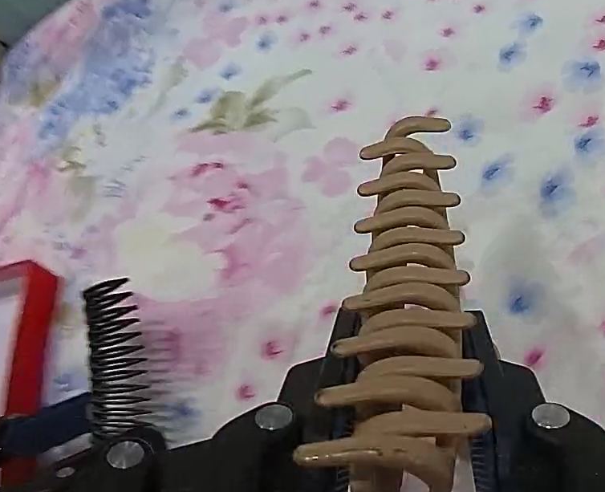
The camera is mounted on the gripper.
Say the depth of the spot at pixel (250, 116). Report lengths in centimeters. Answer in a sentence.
The camera is separated from the spot at pixel (250, 116) by 28.0 cm.
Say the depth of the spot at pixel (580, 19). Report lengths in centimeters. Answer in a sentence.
The camera is separated from the spot at pixel (580, 19) by 18.5 cm.
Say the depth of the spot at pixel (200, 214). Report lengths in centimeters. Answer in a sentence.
The camera is separated from the spot at pixel (200, 214) by 26.3 cm.
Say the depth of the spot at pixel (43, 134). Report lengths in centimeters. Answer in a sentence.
The camera is separated from the spot at pixel (43, 134) by 41.1 cm.
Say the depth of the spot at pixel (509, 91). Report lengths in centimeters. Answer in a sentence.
The camera is separated from the spot at pixel (509, 91) by 19.5 cm.
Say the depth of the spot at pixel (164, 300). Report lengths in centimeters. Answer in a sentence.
The camera is separated from the spot at pixel (164, 300) by 24.5 cm.
